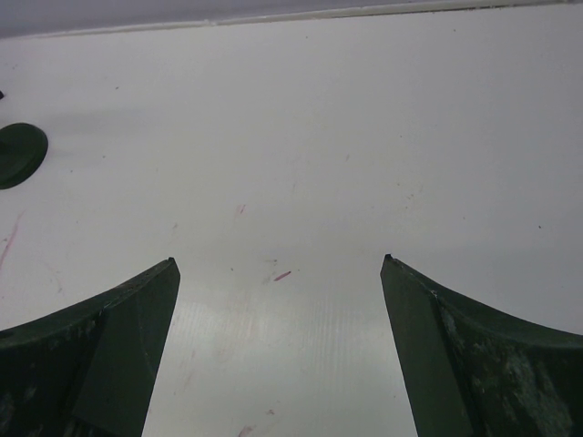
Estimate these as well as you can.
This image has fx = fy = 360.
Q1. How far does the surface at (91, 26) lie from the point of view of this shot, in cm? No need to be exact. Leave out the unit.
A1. 63

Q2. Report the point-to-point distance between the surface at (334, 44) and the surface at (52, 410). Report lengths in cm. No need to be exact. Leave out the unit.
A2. 53

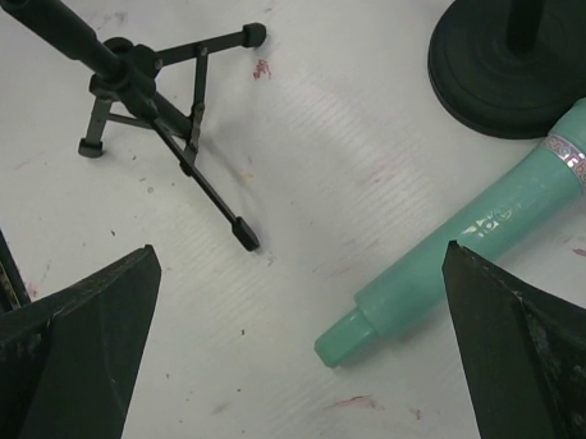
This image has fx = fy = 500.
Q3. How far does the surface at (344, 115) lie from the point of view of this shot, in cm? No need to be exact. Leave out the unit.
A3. 33

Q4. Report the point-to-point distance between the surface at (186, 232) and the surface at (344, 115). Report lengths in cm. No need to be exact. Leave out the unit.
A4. 13

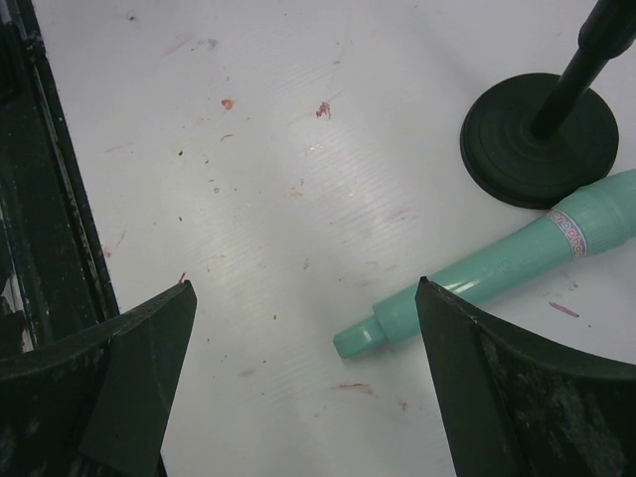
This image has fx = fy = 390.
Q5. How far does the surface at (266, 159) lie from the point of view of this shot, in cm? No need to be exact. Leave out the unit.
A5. 34

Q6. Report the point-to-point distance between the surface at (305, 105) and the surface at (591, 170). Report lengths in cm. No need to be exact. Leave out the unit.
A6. 23

